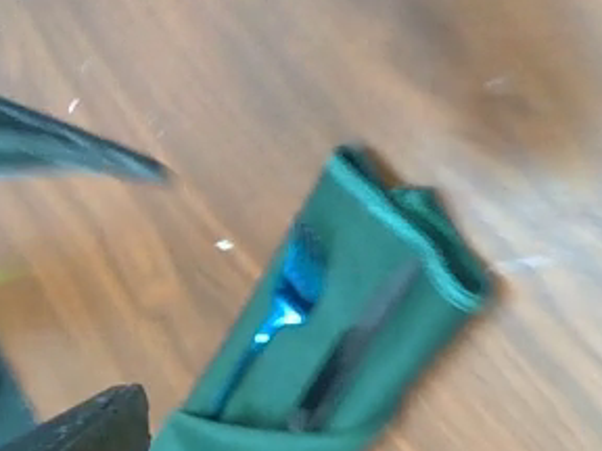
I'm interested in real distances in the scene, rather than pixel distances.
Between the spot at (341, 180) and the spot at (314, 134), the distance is 1.5 in.
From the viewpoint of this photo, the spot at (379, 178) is 13.6 in away.
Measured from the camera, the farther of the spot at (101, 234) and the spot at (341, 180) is the spot at (101, 234).
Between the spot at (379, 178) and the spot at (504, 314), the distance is 3.1 in.
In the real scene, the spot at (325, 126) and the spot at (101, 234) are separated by 7.4 in, point to point.
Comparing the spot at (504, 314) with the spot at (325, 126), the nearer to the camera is the spot at (504, 314).
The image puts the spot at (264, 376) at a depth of 15.0 in.
